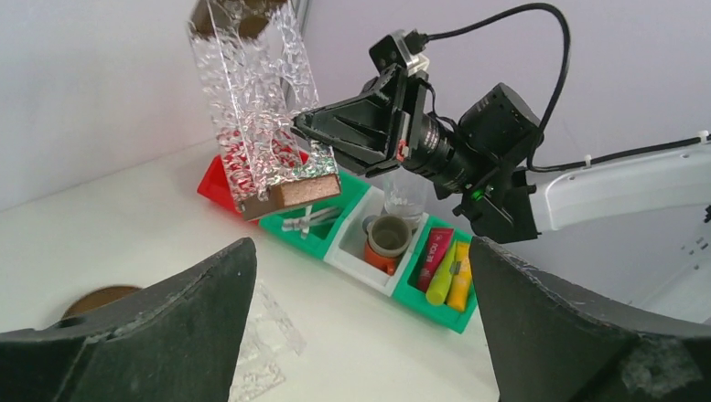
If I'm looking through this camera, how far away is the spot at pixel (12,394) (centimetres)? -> 5.3 centimetres
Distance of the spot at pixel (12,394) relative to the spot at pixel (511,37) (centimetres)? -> 77.9 centimetres
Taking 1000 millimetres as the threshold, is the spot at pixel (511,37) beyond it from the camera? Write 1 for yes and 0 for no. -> 0
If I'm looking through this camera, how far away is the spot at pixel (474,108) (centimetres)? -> 38.6 centimetres
